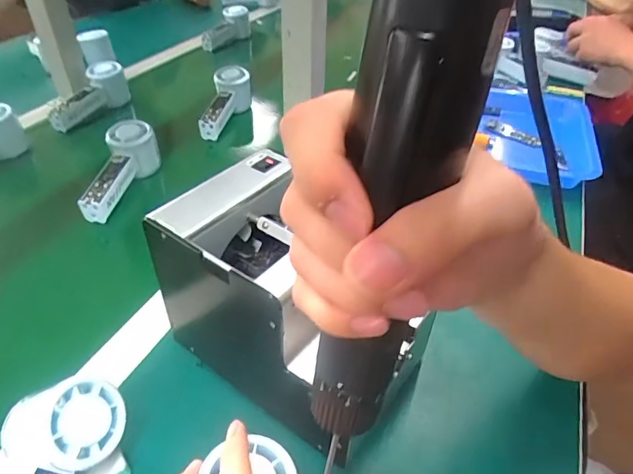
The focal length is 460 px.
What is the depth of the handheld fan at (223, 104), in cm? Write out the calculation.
Endpoints: (239, 65), (214, 141)
True span ~ 13.0 cm
Apparent span = sqrt((239 - 214)**2 + (141 - 65)**2) = 80 px
Distance = focal length * true span / apparent span = 460 * 13.0 / 80 = 74.8 cm
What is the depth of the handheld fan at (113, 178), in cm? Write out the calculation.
Endpoints: (153, 128), (77, 205)
True span ~ 13.8 cm
Apparent span = sqrt((153 - 77)**2 + (205 - 128)**2) = 108 px
Distance = focal length * true span / apparent span = 460 * 13.8 / 108 = 58.8 cm
